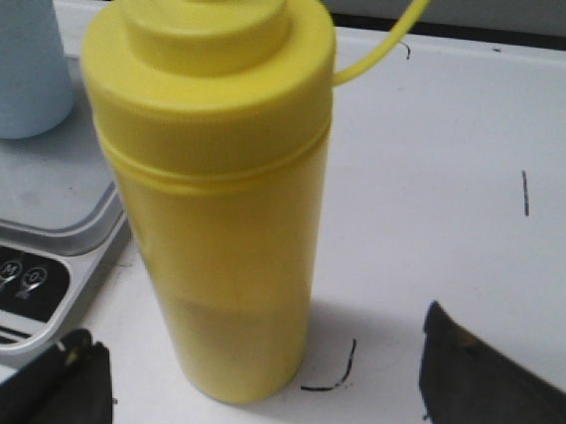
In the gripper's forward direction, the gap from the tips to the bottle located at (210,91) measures 0.3 inches.
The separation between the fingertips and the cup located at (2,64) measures 8.3 inches.
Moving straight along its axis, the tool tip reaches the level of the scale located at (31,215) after 5.5 inches.
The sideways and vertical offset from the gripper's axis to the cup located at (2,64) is 5.0 inches left and 2.4 inches up.
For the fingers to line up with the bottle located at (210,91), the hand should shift 0.5 inches left.
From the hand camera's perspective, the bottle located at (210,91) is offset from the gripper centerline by 2.4 inches up.
